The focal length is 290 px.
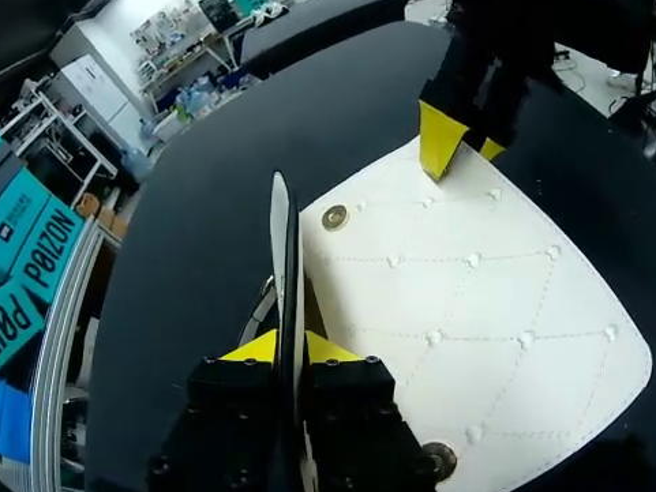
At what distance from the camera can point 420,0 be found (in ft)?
9.857

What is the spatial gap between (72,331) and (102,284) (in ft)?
1.179

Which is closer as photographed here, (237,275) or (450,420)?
(450,420)

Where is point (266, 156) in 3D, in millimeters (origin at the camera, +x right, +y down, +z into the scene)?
(-79, -118, 359)

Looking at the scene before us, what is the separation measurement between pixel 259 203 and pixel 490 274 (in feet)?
0.807

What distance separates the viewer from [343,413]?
0.073 m

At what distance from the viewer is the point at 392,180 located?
17.5cm

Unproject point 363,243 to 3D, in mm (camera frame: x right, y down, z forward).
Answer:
(20, -1, 164)

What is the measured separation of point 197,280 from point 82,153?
376.9 cm

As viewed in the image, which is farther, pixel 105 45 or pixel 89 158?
pixel 105 45

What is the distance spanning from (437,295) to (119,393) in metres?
0.326

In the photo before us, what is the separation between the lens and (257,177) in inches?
13.29

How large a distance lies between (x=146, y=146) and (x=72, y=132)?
4.037 feet

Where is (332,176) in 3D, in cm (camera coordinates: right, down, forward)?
(0.5, -6.9, 28.2)

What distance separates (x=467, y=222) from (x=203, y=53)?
4878mm

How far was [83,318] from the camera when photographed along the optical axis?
2.582 ft

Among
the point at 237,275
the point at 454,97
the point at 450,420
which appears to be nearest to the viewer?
the point at 450,420

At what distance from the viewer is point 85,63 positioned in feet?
8.116

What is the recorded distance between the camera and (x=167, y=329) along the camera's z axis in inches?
10.02

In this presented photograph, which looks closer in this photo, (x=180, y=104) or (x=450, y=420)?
(x=450, y=420)

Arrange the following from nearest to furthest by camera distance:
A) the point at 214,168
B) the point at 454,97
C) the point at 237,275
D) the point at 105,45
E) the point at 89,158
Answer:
the point at 454,97, the point at 237,275, the point at 214,168, the point at 89,158, the point at 105,45

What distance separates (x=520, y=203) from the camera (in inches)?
4.80

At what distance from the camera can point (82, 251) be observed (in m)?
0.630
